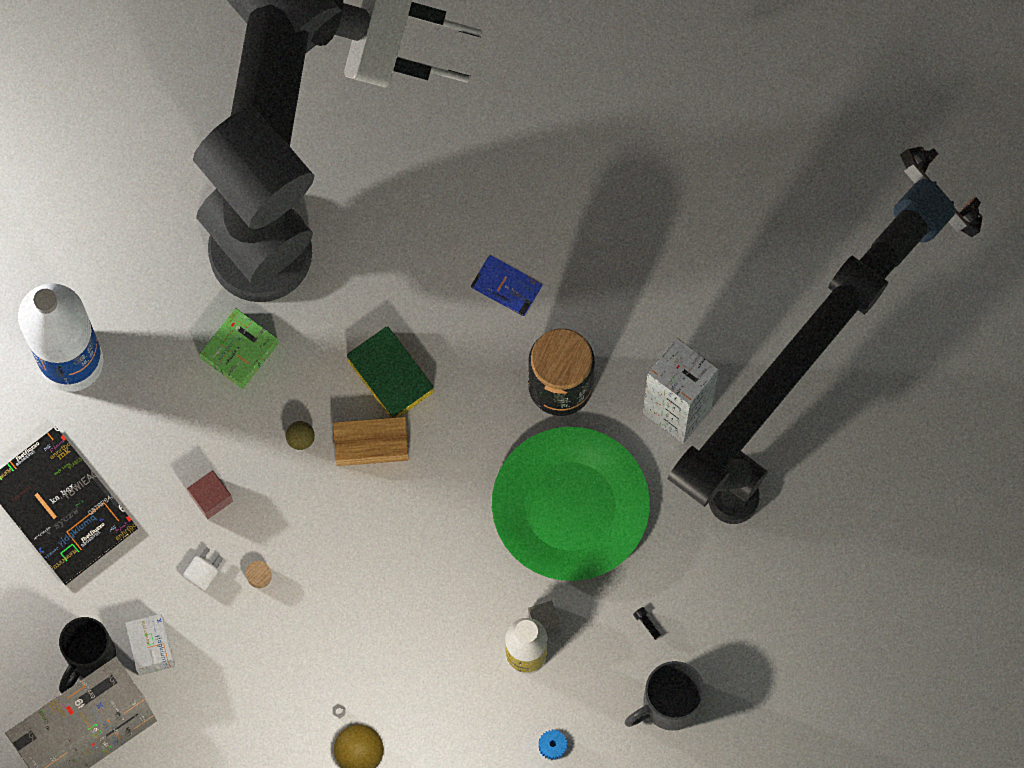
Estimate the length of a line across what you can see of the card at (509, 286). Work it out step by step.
Physical size ≈ 8.5 cm
Opposite edges: (480, 270), (533, 300)
Apparent size = sqrt((533 - 480)^2 + (300 - 270)^2) = 61 px
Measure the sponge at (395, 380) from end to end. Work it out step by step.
Physical size ≈ 11.3 cm
Opposite edges: (366, 341), (414, 405)
Apparent size = sqrt((414 - 366)^2 + (405 - 341)^2) = 80 px
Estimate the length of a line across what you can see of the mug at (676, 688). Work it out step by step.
Physical size ≈ 9.3 cm
Opposite edges: (657, 725), (689, 665)
Apparent size = sqrt((689 - 657)^2 + (725 - 665)^2) = 68 px
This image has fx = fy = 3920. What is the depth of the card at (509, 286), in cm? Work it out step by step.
Distance from the camera = focal length * physical size / apparent size = 3920 * 8.5 / 61 = 546.2 cm
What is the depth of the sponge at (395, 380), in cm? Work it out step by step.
Distance from the camera = focal length * physical size / apparent size = 3920 * 11.3 / 80 = 553.7 cm
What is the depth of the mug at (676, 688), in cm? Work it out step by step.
Distance from the camera = focal length * physical size / apparent size = 3920 * 9.3 / 68 = 536.1 cm
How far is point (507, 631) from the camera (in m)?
5.167
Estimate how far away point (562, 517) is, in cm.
532.0
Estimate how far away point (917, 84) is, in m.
5.478
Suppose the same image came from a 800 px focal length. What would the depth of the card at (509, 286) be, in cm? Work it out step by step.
Distance from the camera = focal length * physical size / apparent size = 800 * 8.5 / 61 = 111.5 cm
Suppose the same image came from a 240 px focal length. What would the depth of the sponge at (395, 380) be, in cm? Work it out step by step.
Distance from the camera = focal length * physical size / apparent size = 240 * 11.3 / 80 = 33.9 cm
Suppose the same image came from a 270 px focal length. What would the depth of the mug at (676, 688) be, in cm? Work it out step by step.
Distance from the camera = focal length * physical size / apparent size = 270 * 9.3 / 68 = 36.9 cm
